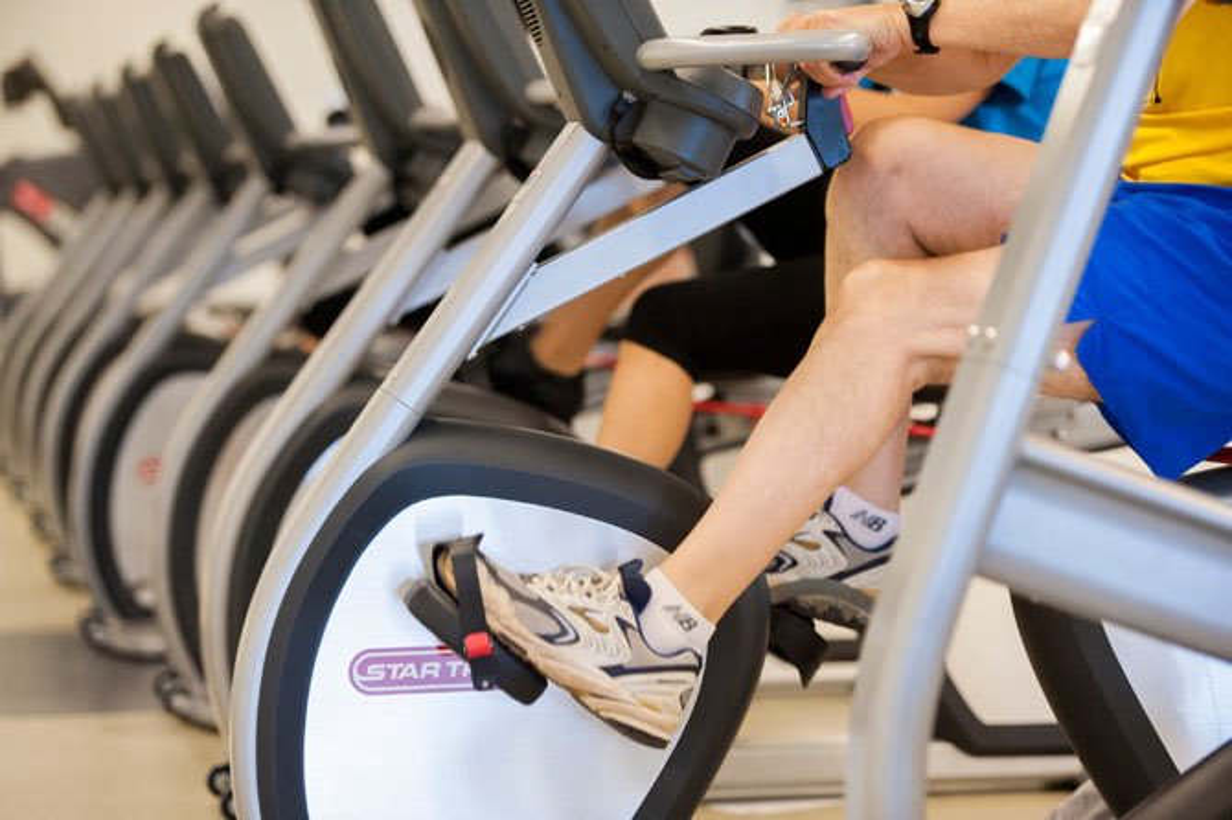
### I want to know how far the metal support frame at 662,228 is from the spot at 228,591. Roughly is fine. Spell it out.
Eighty-five centimetres

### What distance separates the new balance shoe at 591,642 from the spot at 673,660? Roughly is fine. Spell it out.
Eight centimetres

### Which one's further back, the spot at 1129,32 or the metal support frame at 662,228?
The metal support frame at 662,228

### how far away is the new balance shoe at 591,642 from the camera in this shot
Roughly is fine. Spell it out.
Two hundred forty-one centimetres

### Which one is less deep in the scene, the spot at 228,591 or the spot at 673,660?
The spot at 673,660

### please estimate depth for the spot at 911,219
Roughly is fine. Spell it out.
Two hundred fifty-four centimetres

